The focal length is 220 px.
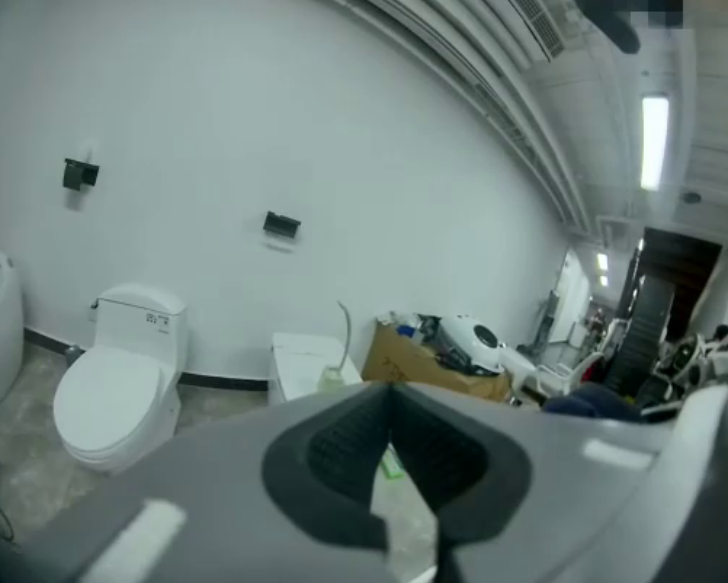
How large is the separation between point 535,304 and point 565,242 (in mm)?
1497

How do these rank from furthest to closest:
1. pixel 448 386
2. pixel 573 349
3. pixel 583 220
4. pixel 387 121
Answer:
pixel 573 349
pixel 583 220
pixel 387 121
pixel 448 386

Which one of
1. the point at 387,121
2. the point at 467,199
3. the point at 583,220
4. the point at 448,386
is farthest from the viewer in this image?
the point at 583,220

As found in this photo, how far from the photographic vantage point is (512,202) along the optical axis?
1945 millimetres

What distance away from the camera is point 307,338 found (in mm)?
1274

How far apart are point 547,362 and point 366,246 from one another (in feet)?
18.185

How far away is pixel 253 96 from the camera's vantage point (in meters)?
0.846

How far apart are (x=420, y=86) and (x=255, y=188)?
1.343 meters

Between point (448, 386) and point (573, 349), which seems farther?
point (573, 349)

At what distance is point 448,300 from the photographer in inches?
74.69

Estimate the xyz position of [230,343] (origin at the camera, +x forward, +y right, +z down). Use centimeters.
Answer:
(123.3, -81.4, 32.3)

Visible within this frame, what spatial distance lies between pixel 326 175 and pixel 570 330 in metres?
6.920

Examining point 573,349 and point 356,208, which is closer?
point 356,208

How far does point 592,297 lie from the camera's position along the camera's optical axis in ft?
13.028

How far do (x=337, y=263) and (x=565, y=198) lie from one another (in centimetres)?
309.3

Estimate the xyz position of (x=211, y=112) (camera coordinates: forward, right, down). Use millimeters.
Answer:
(797, -804, -879)

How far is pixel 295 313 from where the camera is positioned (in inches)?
53.02

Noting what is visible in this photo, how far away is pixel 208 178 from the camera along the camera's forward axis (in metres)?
0.918

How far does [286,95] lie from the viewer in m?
0.903

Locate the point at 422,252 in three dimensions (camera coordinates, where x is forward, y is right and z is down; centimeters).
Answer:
(160.0, 44.2, -29.9)

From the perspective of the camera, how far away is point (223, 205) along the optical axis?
3.265 feet

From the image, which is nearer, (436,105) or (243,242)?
(243,242)

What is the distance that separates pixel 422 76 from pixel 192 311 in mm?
2157
